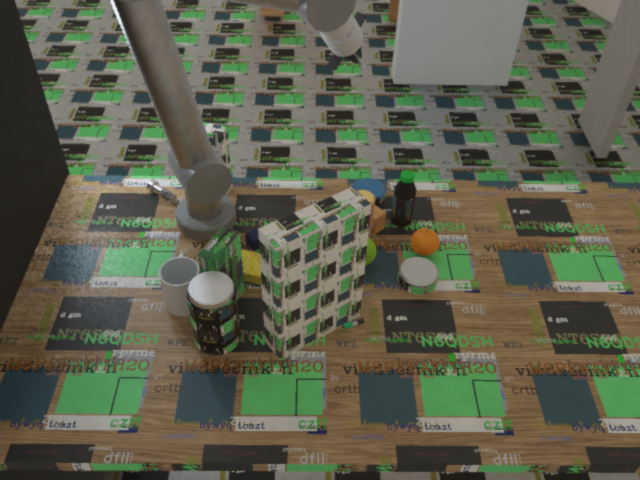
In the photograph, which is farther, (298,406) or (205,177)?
(205,177)

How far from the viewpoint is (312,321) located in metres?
1.233

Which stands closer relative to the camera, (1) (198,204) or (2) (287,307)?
(2) (287,307)

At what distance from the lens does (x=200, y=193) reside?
138.6 cm

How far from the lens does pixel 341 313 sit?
1279 millimetres

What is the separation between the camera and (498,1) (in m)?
3.256

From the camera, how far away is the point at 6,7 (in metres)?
1.291

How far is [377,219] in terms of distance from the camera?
1.470m

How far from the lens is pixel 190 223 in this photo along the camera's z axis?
1.464 meters

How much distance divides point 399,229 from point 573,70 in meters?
2.729

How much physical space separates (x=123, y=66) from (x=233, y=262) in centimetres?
276.3

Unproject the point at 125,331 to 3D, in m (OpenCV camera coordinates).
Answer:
(-0.386, 0.182, 1.288)

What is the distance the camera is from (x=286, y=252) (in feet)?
3.466

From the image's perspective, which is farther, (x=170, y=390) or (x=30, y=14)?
(x=30, y=14)

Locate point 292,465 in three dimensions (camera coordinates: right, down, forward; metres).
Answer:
(-0.047, 0.383, 1.103)

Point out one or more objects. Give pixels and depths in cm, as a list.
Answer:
- box [313,270]: 113.3 cm
- jar [214,312]: 115.7 cm

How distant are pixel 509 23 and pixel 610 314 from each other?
7.843 feet

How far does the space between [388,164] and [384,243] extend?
164.3cm
